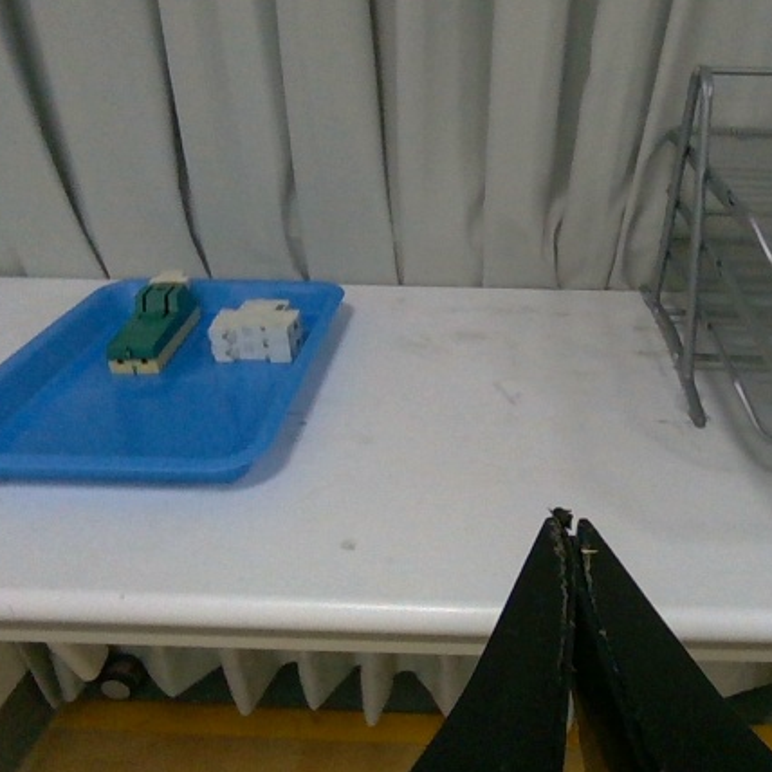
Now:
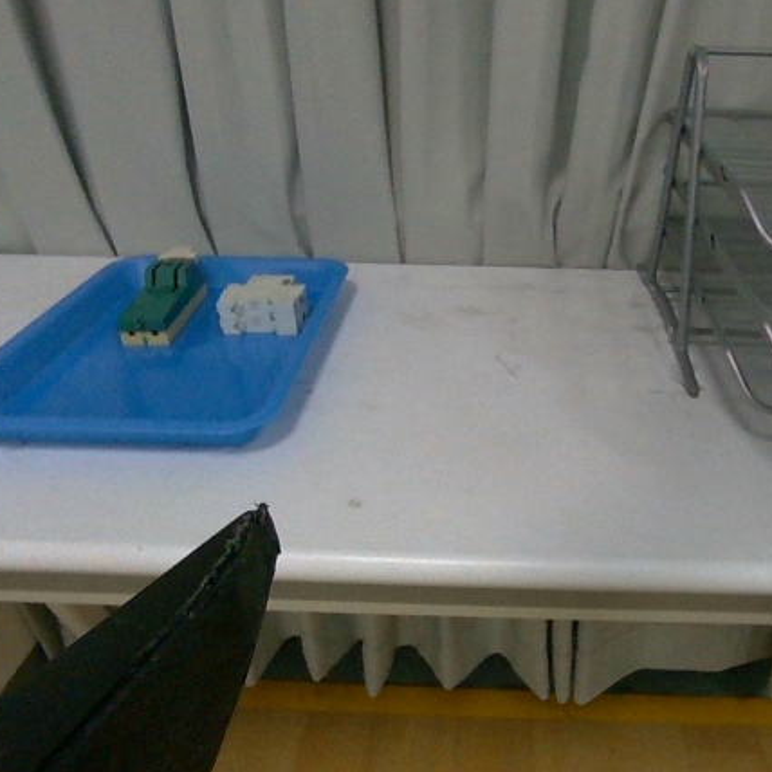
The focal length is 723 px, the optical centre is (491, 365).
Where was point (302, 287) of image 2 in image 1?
[296, 313]
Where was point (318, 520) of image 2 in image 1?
[310, 564]
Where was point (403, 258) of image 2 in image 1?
[400, 280]
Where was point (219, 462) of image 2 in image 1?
[207, 500]
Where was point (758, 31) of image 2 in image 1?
[764, 49]
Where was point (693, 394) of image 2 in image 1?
[699, 424]
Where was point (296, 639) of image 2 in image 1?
[293, 665]
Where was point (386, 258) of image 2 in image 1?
[384, 280]
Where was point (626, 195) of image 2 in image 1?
[629, 216]
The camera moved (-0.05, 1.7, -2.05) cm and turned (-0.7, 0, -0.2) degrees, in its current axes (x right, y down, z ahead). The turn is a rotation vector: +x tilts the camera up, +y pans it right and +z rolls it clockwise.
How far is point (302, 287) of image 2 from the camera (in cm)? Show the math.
Same point in image 1: (296, 313)
Lens distortion: small
Without the rotation = (296, 313) rotated by (0.7, 0, 0.2) degrees = (296, 303)
Disparity in y = 303 - 287 = 16 px
Pixels from centre = 303 - 365 = -62 px
Depth = (focal length * move down - pixels from centre * move ahead) / disparity = (723 * 1.7 - (-62) * (-2.05)) / 16 = (1229.1 - 127.1) / 16 = 1102 / 16 = 68.9 cm
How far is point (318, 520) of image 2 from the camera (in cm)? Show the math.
Same point in image 1: (310, 564)
Lens distortion: small
Without the rotation = (310, 564) rotated by (0.7, 0, 0.2) degrees = (310, 554)
Disparity in y = 554 - 520 = 34 px
Pixels from centre = 554 - 365 = 189 px
Depth = (focal length * move down - pixels from centre * move ahead) / disparity = (723 * 1.7 - 189 * (-2.05)) / 34 = (1229.1 - (-387.45)) / 34 = 1616.55 / 34 = 47.5 cm
